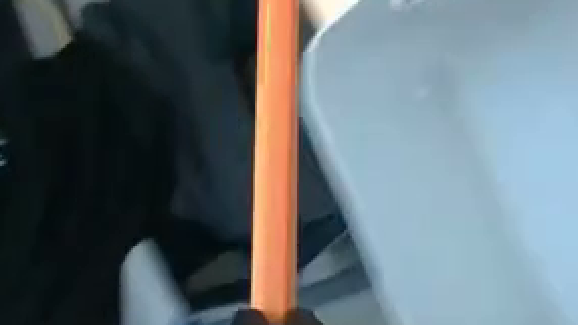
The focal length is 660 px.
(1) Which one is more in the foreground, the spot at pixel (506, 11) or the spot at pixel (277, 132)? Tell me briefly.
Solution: The spot at pixel (277, 132) is the nearer one.
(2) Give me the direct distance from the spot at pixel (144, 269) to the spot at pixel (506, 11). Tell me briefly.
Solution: Around 45.9 centimeters, point to point.
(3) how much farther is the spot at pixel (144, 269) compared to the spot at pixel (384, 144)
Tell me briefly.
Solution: The gap is 38.1 centimeters.
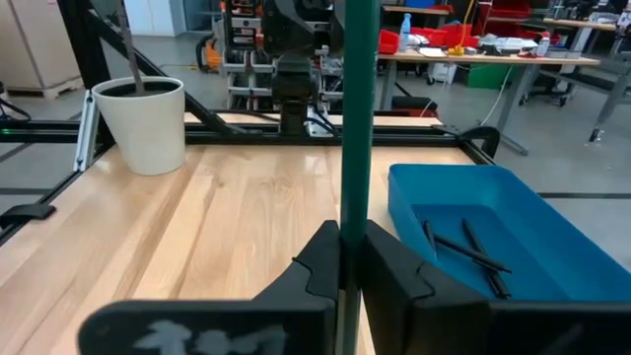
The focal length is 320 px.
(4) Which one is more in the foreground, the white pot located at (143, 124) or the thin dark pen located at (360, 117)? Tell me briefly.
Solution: The thin dark pen is the nearer one.
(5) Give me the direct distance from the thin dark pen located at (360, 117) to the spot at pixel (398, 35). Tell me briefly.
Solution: Around 233.3 centimeters, point to point.
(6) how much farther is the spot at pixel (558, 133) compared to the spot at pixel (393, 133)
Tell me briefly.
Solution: The gap is 239.8 centimeters.
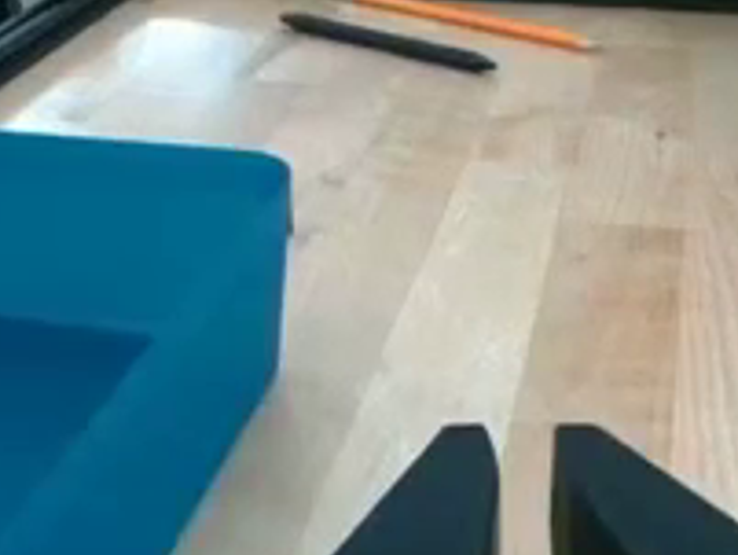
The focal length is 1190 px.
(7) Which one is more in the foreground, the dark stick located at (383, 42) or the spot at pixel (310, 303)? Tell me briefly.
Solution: The spot at pixel (310, 303) is the nearer one.
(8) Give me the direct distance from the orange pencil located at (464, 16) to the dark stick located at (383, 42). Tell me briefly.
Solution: Around 6.2 centimeters, point to point.
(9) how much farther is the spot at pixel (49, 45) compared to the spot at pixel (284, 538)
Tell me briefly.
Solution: The gap is 34.5 centimeters.
